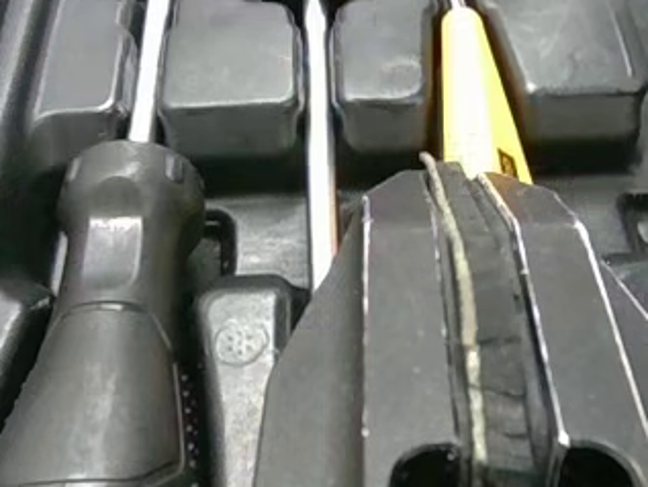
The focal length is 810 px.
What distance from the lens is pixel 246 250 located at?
11.7 centimetres

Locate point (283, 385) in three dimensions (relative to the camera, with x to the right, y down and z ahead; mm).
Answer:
(-3, 11, 63)

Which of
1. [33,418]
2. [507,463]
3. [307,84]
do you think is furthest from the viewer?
[307,84]

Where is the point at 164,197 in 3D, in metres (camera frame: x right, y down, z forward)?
(-0.021, -0.006, 0.107)

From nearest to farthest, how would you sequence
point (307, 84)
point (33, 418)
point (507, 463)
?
point (507, 463) → point (33, 418) → point (307, 84)

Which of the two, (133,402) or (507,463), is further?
(133,402)

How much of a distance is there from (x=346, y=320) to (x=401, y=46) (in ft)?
0.226

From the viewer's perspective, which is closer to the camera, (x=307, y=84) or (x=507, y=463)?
(x=507, y=463)

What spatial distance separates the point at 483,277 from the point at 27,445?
51mm

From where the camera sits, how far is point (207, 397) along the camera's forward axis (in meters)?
0.095

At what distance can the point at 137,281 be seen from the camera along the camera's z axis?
0.328 feet

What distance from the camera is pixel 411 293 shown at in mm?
65

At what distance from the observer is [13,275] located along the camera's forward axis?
109 mm

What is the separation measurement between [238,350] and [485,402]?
0.045 metres

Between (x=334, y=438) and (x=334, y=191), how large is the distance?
0.197 feet

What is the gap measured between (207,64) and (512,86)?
0.153 feet

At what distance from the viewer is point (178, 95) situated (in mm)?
121

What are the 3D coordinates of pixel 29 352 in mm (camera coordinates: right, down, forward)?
(-35, 13, 101)

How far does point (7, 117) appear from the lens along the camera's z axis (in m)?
0.117

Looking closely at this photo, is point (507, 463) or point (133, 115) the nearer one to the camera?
point (507, 463)

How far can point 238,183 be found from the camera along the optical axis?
0.125 metres

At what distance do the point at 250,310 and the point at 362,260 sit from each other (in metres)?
0.034

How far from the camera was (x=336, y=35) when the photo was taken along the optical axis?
0.127 metres
